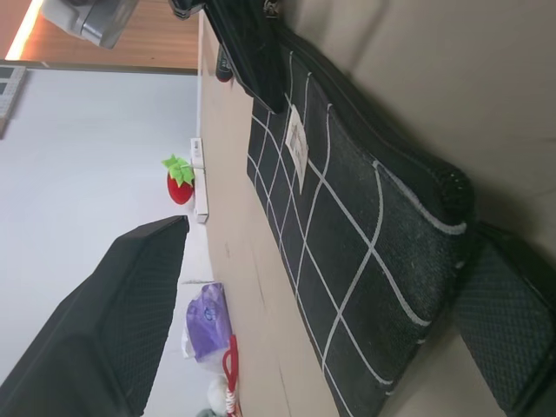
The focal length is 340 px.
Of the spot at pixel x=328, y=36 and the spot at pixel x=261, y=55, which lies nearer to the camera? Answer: Closer: the spot at pixel x=328, y=36
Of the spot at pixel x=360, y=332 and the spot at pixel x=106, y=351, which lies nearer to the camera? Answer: Closer: the spot at pixel x=106, y=351
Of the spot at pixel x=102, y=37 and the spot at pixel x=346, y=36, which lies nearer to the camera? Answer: Closer: the spot at pixel x=346, y=36
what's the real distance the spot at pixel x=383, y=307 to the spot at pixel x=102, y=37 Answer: Around 18.7 cm.
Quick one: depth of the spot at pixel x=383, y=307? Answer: Looks like 10.4 cm.
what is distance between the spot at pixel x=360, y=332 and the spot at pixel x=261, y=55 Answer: I get 14.0 cm.
